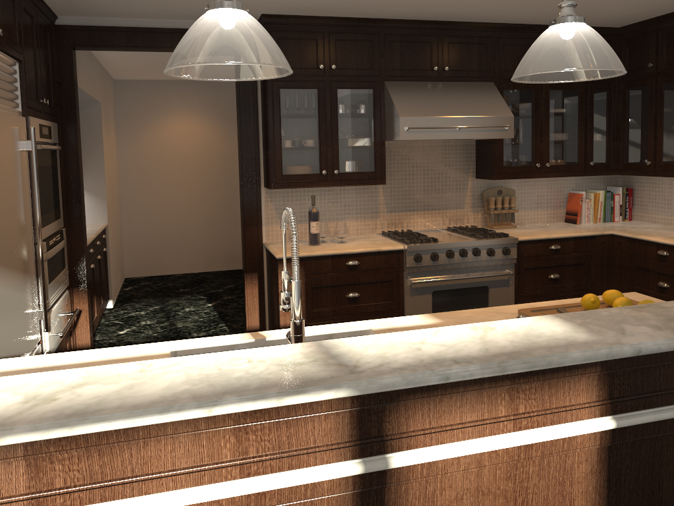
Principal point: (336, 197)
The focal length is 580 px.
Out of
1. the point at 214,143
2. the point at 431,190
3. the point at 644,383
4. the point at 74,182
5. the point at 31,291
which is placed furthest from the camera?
the point at 214,143

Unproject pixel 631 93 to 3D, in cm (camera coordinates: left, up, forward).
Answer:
(-246, 88, 486)

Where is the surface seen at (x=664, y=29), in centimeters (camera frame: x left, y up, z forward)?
(-254, 130, 450)

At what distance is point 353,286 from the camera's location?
4.17 meters

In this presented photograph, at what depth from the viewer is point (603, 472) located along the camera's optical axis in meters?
1.52

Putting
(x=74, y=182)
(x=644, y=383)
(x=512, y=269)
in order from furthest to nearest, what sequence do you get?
(x=512, y=269), (x=74, y=182), (x=644, y=383)

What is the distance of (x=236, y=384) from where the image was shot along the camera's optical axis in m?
1.30

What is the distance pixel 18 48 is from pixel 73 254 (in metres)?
1.67

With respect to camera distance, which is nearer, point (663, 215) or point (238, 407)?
point (238, 407)

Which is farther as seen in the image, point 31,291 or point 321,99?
point 321,99

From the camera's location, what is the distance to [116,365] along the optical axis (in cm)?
144

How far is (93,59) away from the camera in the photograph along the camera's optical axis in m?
5.62

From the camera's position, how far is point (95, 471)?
1181 millimetres

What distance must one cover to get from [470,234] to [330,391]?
3.55 metres

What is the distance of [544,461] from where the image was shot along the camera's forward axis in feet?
4.82

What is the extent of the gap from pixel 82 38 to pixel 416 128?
2466 millimetres

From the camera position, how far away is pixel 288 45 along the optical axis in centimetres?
423

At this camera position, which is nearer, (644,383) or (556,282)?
(644,383)

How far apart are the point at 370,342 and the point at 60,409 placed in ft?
2.48

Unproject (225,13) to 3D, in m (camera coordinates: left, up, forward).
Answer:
(0.27, 0.44, 1.38)

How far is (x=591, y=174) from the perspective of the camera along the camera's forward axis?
498 centimetres

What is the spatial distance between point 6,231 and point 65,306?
1.30m

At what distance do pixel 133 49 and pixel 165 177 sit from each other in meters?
3.64
